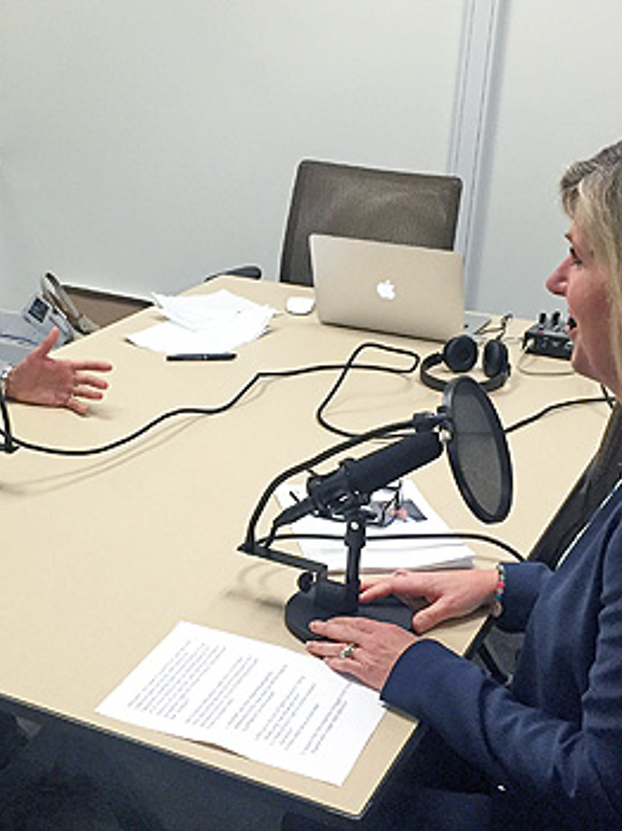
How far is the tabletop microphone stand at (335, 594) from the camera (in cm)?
133.9
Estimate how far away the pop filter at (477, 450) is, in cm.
120.3
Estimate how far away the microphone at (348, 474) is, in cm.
126.6
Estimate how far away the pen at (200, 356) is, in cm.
231.2
